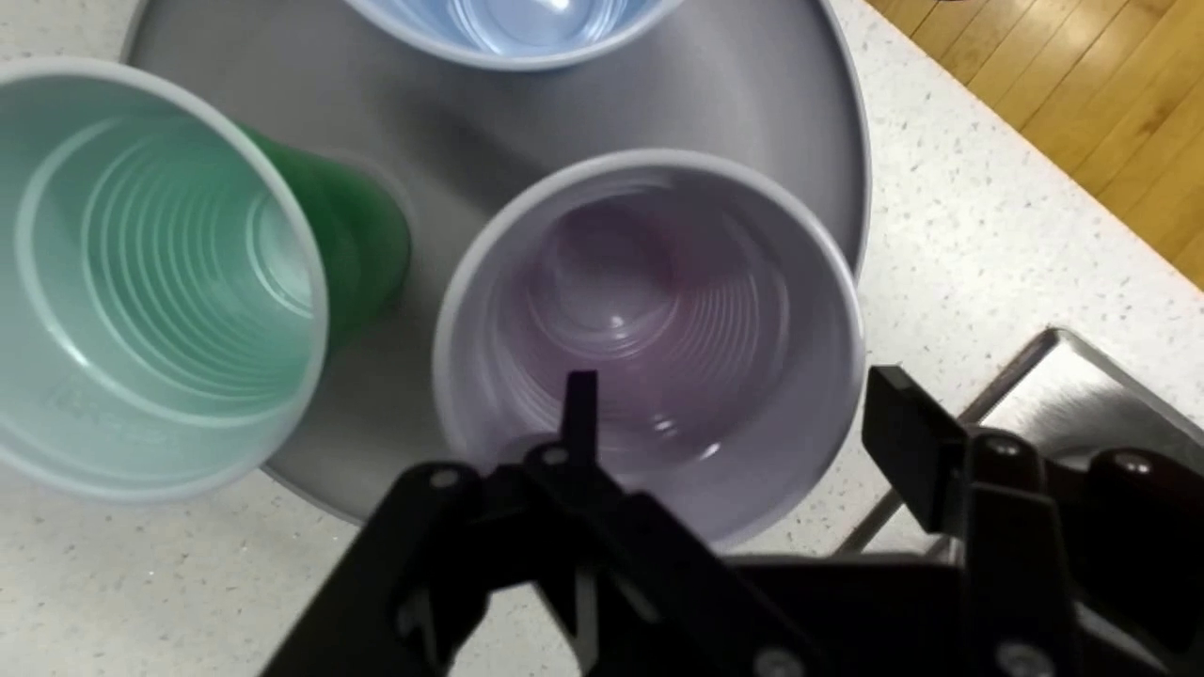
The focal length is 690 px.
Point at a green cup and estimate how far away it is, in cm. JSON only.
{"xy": [207, 250], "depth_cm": 23.0}
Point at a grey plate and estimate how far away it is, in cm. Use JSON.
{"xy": [729, 86], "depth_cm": 24.7}
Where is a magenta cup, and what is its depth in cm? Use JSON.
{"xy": [654, 274], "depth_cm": 23.8}
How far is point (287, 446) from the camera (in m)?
0.265
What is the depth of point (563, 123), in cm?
25.0
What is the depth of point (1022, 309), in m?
0.271
